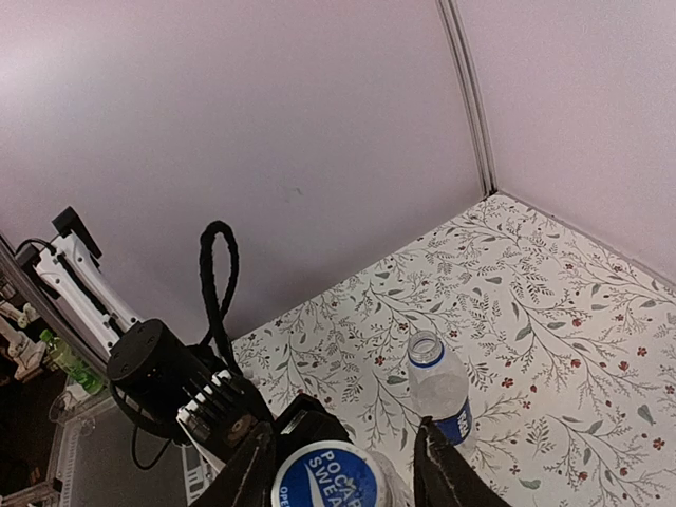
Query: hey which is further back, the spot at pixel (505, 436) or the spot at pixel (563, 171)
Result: the spot at pixel (563, 171)
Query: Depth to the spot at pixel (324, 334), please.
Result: approximately 655 mm
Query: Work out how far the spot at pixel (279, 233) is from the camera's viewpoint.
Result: approximately 724 mm
